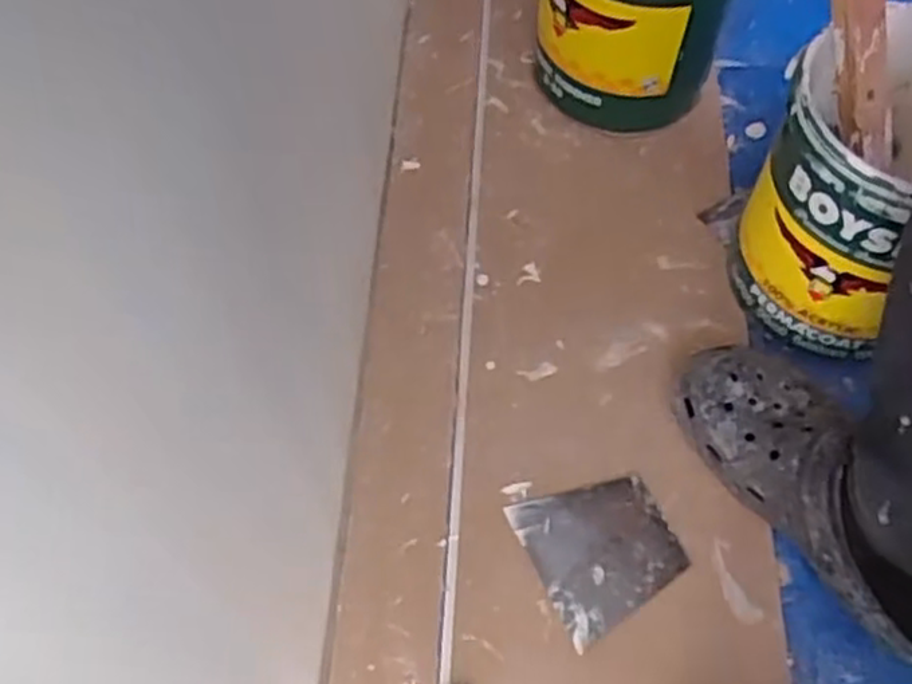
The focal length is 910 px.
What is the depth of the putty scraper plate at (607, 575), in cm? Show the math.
Opposite edges: (506, 505), (583, 652)
True size: about 11.5 cm
Size in the image = sqrt((583 - 506)^2 + (652 - 505)^2) = 166 px
Depth = focal length * true size / size in the image = 910 * 11.5 / 166 = 63.0 cm
